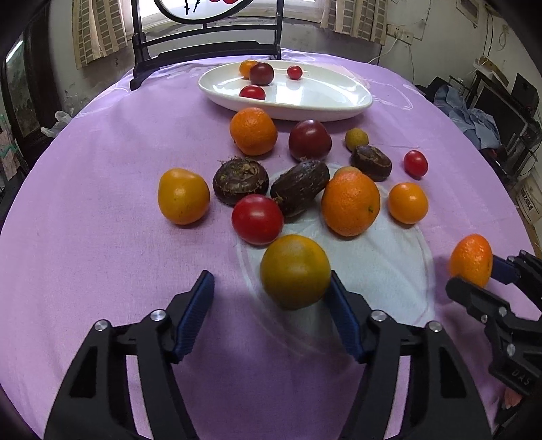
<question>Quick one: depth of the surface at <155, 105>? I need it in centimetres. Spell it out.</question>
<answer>twenty-five centimetres</answer>
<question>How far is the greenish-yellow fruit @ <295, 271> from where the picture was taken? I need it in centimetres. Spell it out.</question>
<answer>nine centimetres</answer>
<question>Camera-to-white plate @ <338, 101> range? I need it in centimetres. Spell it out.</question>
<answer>twenty-six centimetres</answer>
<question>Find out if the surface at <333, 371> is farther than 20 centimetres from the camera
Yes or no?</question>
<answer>no</answer>
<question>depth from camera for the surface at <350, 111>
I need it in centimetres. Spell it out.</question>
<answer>nineteen centimetres</answer>
